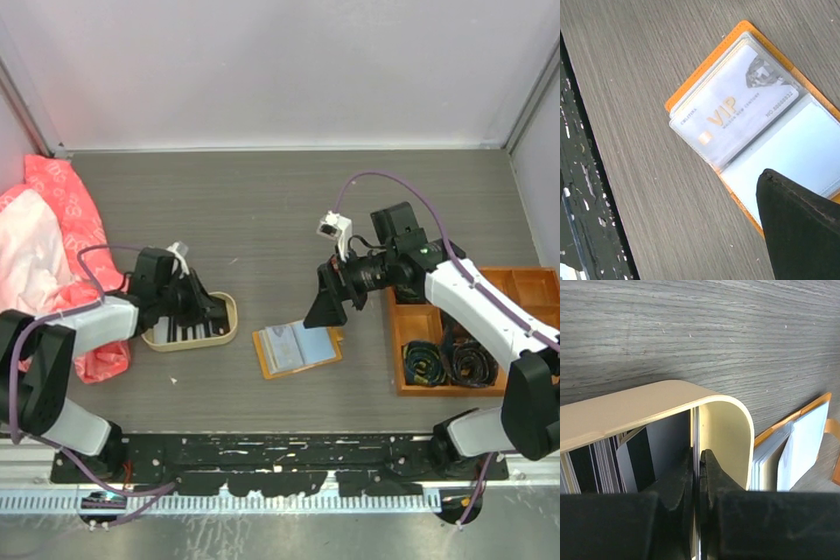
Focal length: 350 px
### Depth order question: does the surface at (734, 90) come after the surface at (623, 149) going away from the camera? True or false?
False.

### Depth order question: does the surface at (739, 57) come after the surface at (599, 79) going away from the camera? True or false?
False.

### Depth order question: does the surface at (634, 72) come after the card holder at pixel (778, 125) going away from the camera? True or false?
True.

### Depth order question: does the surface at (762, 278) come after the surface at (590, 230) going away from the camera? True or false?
False.

